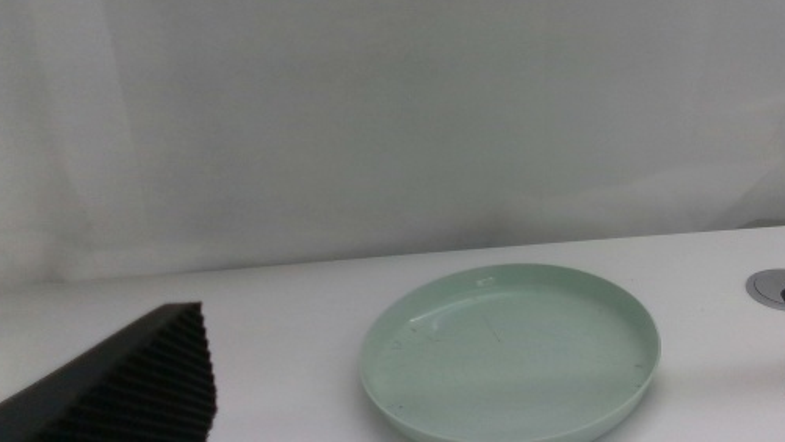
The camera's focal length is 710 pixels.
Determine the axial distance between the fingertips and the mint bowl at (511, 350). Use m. 0.286 metres
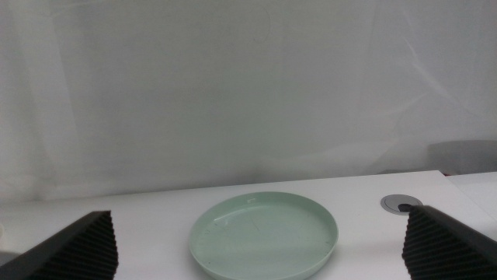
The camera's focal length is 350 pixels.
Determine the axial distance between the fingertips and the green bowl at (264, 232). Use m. 0.290 metres
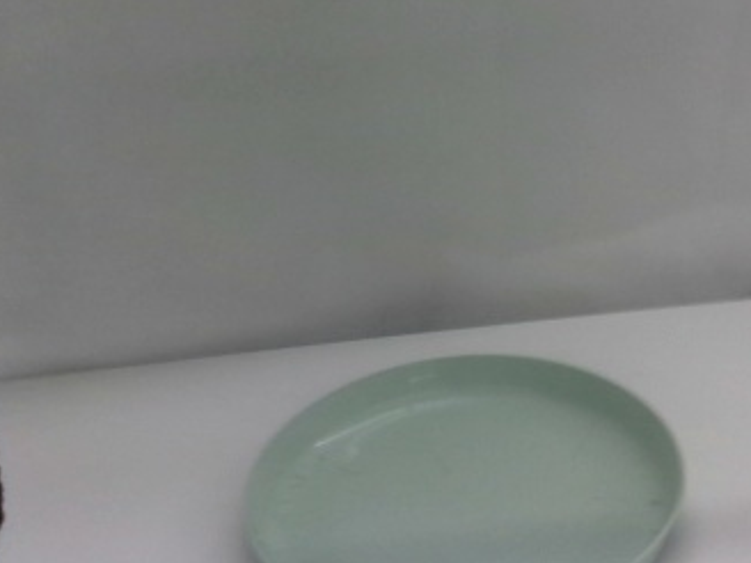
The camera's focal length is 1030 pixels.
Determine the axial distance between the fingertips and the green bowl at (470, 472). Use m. 0.288 metres
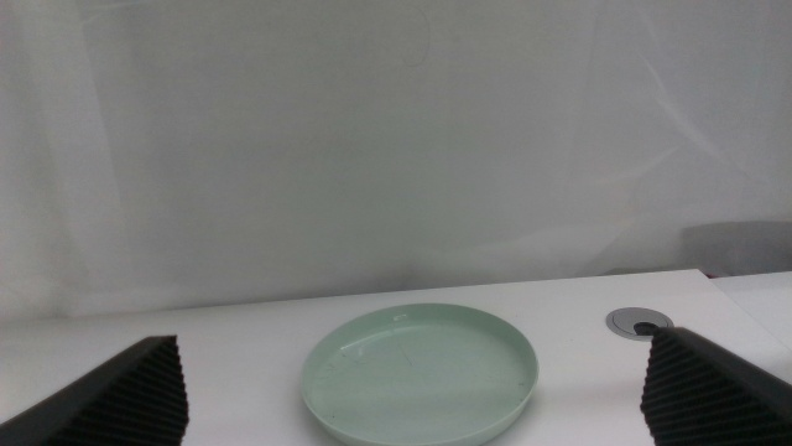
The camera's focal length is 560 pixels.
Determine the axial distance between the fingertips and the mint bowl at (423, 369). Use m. 0.291 metres
